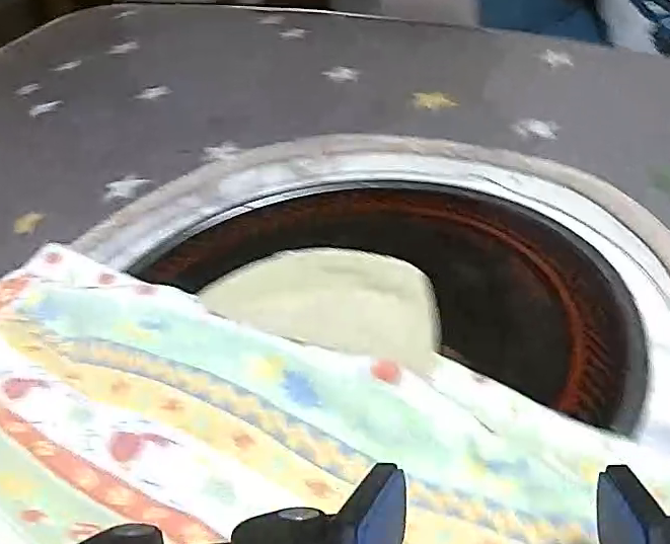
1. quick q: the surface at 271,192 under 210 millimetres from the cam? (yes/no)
no
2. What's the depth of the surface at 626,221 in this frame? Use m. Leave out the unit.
0.324
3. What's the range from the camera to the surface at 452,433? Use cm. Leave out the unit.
22.7
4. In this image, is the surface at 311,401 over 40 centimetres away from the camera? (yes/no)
no
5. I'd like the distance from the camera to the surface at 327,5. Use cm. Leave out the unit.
270.1
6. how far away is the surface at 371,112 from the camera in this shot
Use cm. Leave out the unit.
45.1
